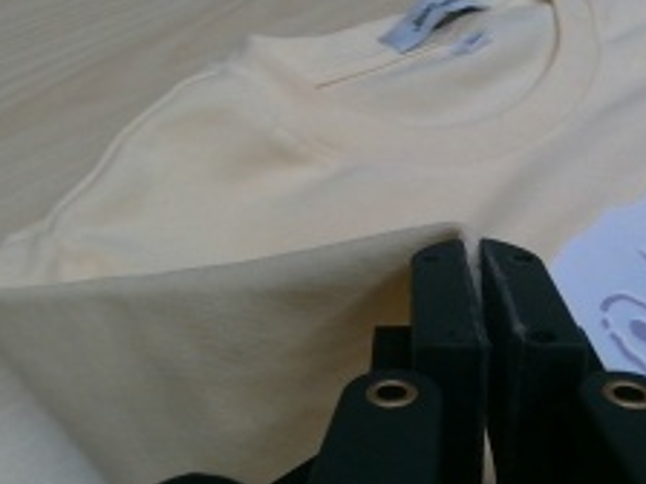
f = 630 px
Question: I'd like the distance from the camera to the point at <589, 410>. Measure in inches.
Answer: 2.6 in

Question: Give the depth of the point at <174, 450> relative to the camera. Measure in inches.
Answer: 5.3 in

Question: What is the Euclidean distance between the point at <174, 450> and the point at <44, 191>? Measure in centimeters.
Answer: 10.9 cm

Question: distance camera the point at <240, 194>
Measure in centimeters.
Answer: 20.6 cm

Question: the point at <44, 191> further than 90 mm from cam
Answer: yes

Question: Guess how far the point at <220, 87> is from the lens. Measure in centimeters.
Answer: 21.5 cm

